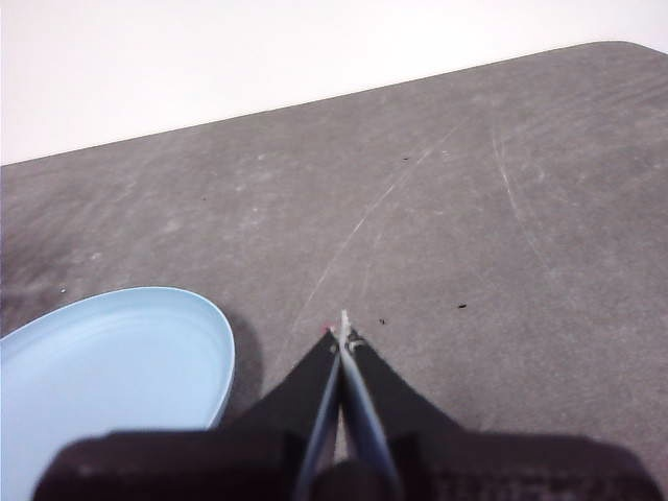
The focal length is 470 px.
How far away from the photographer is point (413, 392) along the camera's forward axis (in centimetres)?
9.3

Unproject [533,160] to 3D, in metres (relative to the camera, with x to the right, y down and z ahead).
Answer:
(0.181, -0.084, 0.446)

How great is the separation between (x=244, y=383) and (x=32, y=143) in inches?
27.73

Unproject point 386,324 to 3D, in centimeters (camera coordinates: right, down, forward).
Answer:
(2.9, 4.9, 30.6)

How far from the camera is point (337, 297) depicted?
33.6 cm

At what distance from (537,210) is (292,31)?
1.596ft

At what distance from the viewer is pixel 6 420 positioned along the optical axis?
0.949ft

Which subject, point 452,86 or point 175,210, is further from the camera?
point 452,86

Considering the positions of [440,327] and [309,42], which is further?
[309,42]

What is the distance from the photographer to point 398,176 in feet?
1.556

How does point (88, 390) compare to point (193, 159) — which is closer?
point (88, 390)

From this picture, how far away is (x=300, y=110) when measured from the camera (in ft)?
2.378

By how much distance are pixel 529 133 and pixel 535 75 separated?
19.4cm

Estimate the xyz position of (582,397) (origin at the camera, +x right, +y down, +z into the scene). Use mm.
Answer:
(121, 74, 237)

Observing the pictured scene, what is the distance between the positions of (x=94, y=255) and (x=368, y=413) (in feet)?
1.460

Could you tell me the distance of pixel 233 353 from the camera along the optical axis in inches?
10.76

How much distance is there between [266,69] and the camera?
2.370 feet

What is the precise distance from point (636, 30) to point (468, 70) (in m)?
0.256

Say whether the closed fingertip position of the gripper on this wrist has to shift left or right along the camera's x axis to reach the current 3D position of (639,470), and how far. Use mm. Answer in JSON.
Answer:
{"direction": "right", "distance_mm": 34}

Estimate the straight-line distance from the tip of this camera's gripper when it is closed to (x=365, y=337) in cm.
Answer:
16.9

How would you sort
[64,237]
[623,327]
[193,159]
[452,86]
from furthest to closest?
[452,86], [193,159], [64,237], [623,327]

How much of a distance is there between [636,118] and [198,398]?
0.481 metres

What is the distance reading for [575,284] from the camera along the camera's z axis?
30.2cm

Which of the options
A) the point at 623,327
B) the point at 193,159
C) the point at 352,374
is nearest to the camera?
the point at 352,374

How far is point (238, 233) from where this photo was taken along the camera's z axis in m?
0.440

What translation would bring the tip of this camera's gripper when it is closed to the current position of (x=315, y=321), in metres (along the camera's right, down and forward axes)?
(-0.018, 0.024, 0.186)

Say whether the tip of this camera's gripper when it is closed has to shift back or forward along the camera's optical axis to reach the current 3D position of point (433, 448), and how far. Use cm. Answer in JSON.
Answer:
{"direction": "back", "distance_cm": 7.8}
